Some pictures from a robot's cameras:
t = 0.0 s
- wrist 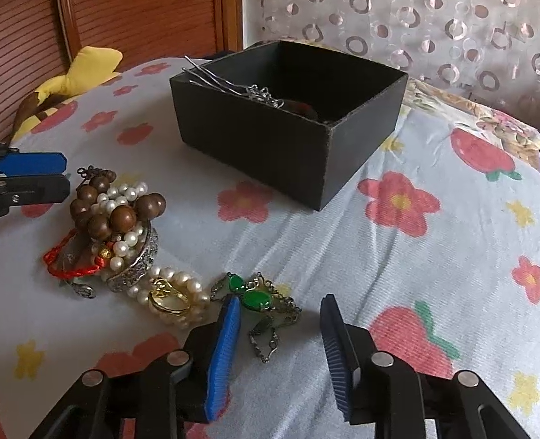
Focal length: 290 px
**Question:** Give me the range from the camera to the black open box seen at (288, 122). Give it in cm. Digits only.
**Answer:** 13.6

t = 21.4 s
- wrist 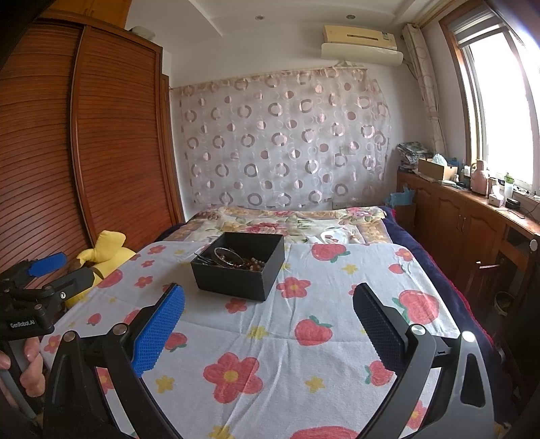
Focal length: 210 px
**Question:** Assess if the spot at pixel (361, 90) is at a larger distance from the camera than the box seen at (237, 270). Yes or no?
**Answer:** yes

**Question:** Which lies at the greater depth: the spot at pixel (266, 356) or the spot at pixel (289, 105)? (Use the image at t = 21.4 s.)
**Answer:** spot at pixel (289, 105)

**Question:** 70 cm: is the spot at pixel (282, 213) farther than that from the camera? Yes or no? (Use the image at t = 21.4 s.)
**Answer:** yes

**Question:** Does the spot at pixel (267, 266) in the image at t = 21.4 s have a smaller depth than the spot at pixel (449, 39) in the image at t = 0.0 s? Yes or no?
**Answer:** yes

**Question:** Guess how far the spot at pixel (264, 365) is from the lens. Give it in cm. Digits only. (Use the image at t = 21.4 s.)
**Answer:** 20.0

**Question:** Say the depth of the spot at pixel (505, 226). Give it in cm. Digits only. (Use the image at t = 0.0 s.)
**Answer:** 15.8

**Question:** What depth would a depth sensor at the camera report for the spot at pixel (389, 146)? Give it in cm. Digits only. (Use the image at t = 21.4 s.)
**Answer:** 180.2

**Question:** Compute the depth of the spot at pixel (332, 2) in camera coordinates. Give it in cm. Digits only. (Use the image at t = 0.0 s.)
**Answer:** 152.7

